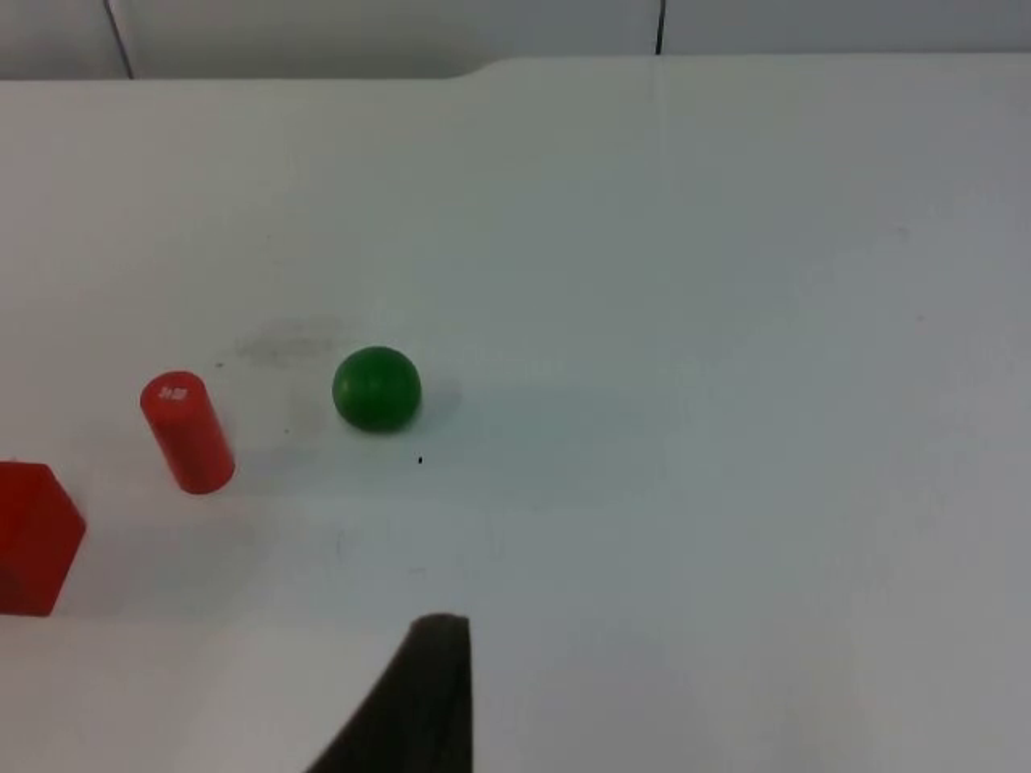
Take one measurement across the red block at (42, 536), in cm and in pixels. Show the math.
Actual size ≈ 6.6 cm
Endpoints: (42, 464), (42, 615)
Apparent size = 615 − 464 = 151 px
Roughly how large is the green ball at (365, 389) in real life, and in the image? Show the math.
Actual size ≈ 4.3 cm
Endpoints: (332, 389), (421, 389)
Apparent size = 421 − 332 = 89 px
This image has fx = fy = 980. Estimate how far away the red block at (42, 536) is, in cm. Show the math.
Distance = focal length × actual size ÷ apparent size = 980 × 6.6 ÷ 151 = 42.8 cm
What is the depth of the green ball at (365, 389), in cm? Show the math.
Distance = focal length × actual size ÷ apparent size = 980 × 4.3 ÷ 89 = 47.3 cm
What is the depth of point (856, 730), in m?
0.395
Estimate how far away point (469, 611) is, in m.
0.431
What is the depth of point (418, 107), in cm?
68.9
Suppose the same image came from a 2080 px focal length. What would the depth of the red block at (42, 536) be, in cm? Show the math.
Distance = focal length × actual size ÷ apparent size = 2080 × 6.6 ÷ 151 = 90.9 cm
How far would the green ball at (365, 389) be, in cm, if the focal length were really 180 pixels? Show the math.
Distance = focal length × actual size ÷ apparent size = 180 × 4.3 ÷ 89 = 8.7 cm
